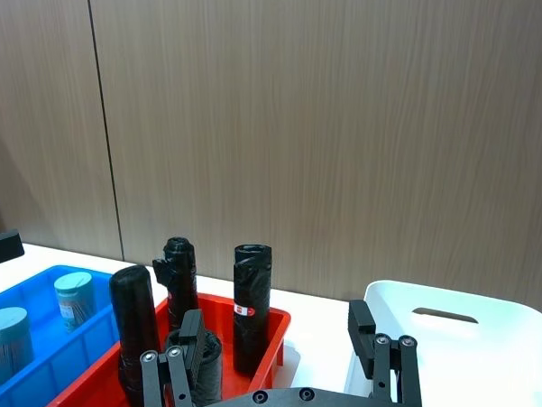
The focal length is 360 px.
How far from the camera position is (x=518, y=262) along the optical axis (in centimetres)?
52.6

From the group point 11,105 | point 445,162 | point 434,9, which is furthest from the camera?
point 11,105

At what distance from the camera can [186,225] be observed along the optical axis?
2.227 feet

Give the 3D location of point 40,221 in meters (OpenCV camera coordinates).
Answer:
(-0.522, 0.041, 0.791)

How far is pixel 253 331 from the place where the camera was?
43.5cm

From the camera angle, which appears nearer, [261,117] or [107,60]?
[261,117]

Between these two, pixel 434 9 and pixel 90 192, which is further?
pixel 90 192

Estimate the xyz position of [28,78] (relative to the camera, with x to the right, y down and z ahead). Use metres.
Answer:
(-0.473, -0.243, 0.682)

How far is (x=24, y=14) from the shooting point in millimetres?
642

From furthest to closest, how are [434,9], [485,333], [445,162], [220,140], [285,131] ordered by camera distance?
[220,140]
[285,131]
[445,162]
[434,9]
[485,333]

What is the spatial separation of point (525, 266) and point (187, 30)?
63.6 centimetres

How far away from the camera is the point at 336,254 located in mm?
607

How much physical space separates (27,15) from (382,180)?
2.282 ft

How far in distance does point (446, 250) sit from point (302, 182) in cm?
24.9

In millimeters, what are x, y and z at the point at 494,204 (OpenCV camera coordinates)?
(323, 1, 512)

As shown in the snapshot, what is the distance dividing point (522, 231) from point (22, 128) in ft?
3.036

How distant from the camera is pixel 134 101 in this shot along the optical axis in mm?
635

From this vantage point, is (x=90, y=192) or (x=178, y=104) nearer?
(x=178, y=104)

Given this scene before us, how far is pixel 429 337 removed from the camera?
1.503ft

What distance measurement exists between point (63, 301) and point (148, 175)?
26.9cm

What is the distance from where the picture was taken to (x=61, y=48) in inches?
25.28

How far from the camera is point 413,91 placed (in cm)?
50.1

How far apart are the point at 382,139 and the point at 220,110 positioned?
0.266 m
